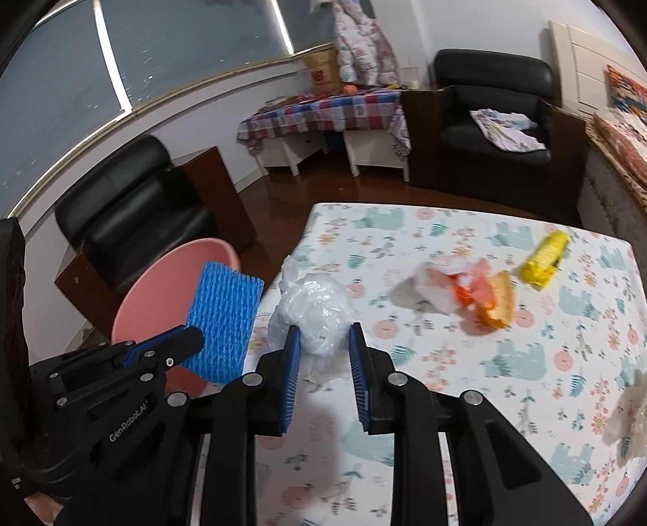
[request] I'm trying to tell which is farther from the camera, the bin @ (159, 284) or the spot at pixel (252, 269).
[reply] The spot at pixel (252, 269) is deeper.
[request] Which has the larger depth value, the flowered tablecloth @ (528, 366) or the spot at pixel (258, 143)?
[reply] Probably the spot at pixel (258, 143).
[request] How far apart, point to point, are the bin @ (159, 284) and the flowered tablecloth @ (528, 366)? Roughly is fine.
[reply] ~50 cm
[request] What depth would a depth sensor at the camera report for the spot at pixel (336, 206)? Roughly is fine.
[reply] Looks like 37 cm.
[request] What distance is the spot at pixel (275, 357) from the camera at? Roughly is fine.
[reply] Around 9 cm.
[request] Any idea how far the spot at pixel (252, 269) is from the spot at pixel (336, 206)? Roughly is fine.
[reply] Close to 86 cm.
